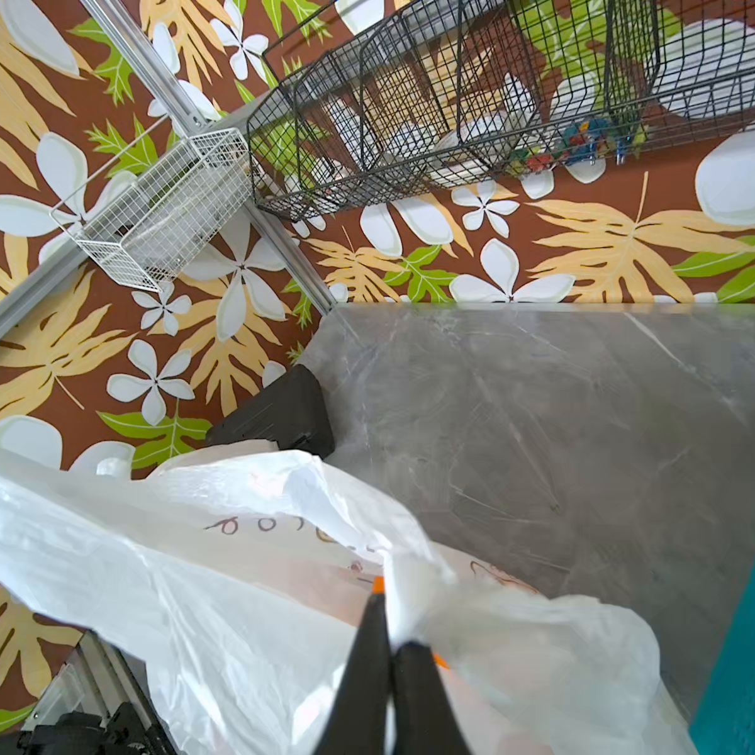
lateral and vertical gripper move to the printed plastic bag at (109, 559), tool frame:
left 11.6 cm; down 5.4 cm
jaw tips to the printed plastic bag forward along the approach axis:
6.2 cm
